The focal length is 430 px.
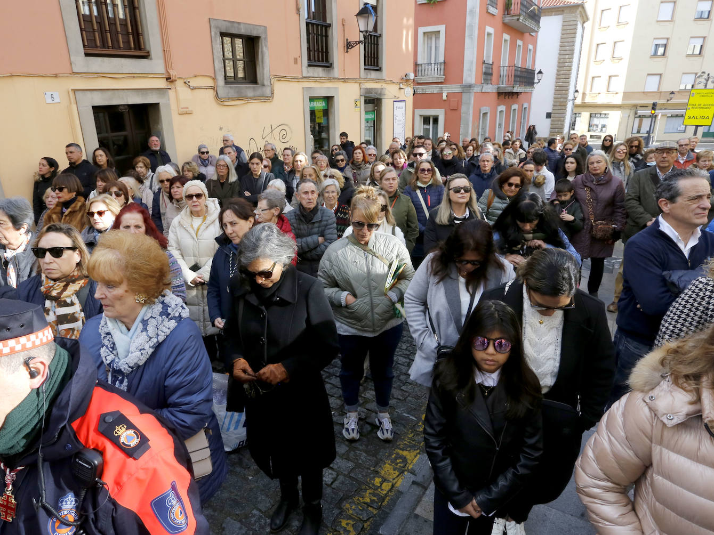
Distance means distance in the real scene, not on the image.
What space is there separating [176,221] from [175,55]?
577 centimetres

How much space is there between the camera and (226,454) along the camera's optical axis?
3.51 metres

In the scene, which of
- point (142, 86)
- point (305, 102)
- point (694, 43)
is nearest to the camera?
point (142, 86)

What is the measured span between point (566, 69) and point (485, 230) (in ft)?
119

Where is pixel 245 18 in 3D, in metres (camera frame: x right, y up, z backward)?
(-2.49, 5.55, -9.70)

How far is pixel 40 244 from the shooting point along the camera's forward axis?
284cm

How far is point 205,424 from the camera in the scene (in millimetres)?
2059

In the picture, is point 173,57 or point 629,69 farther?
point 629,69

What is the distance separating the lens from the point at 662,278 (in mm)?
2698

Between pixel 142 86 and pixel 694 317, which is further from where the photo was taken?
pixel 142 86

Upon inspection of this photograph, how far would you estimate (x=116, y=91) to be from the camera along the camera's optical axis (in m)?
7.60

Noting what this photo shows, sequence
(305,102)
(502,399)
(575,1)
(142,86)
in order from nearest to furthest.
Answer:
1. (502,399)
2. (142,86)
3. (305,102)
4. (575,1)

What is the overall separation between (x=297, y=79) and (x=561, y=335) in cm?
1088

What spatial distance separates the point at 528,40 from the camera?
92.8 ft

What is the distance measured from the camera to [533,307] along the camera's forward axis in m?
2.30

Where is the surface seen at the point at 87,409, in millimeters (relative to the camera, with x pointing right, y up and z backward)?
(-867, -458, -1399)

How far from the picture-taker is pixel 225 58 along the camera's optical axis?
9.77m

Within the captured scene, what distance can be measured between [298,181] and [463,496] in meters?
6.00

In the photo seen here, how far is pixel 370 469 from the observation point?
3.30m

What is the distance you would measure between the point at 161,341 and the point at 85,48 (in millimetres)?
7512

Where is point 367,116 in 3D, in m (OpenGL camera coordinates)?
(0.35, 5.23, -15.03)

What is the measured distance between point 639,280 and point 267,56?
33.0ft

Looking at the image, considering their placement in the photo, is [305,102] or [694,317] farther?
[305,102]
